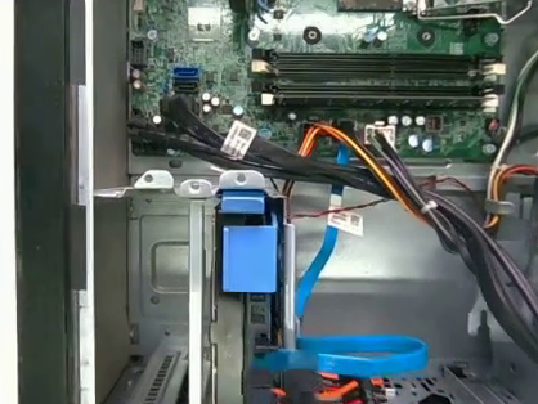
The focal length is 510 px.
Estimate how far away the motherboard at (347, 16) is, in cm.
34.0
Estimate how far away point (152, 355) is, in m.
0.348
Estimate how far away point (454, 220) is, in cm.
28.6
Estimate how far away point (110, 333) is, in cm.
29.5
